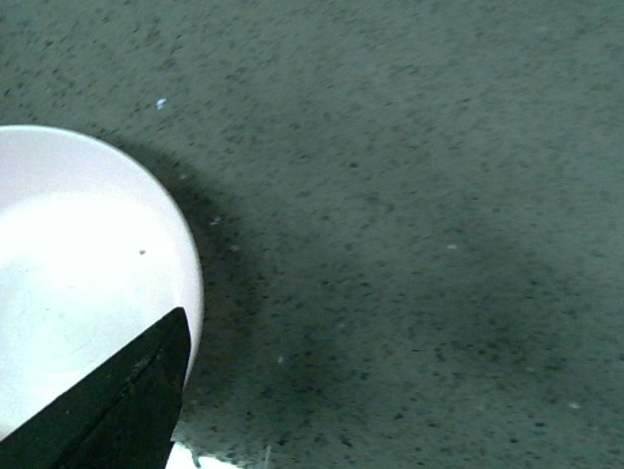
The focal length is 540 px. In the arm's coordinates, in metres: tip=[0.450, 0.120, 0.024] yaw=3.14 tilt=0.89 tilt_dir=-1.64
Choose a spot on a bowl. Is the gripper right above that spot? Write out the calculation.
Bowl: at (38, 291)
Going straight down, the gripper lands at: (347, 364)
Offset right in the image ≈ -0.121 m
Offset up in the image ≈ 0.025 m
Image right, in the arm's axes = (cos(yaw), sin(yaw)) = (cos(3.14), sin(3.14)) = (-1.000, 0.002)
Image up, in the arm's axes = (-sin(yaw), cos(yaw)) = (-0.002, -1.000)
Move = offset right × image right + offset up × image up = -0.121 × (-1.000, 0.002) + 0.025 × (-0.002, -1.000) = (0.121, -0.025) m
New position = tip + move = (0.450, 0.120) + (0.121, -0.025) = (0.571, 0.095) m
Distance to move = √(0.121² + (-0.025)²) = 0.124 m
Lined up (within 0.02 m)? 0.124 ≥ 0.02, so no
